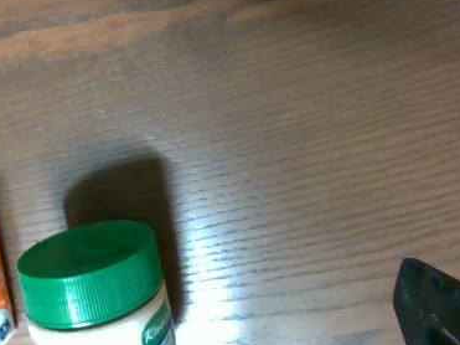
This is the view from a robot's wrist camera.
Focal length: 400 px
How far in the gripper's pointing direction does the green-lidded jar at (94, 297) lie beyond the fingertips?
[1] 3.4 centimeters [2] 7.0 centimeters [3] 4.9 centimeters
3
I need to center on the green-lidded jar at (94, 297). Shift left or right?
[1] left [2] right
1
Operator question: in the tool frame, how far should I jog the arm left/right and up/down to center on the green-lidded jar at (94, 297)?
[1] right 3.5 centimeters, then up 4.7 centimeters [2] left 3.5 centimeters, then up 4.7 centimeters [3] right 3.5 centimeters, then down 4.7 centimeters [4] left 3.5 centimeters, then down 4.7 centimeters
4
